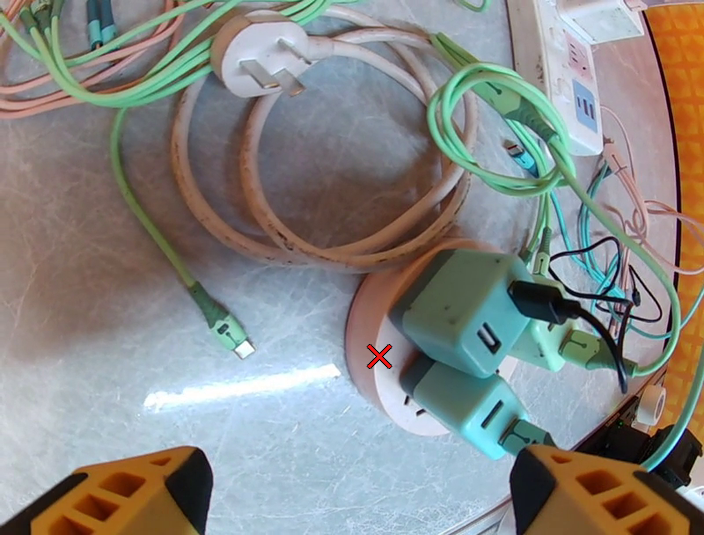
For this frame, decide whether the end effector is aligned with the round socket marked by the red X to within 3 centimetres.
yep
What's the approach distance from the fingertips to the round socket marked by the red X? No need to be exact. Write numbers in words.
six centimetres
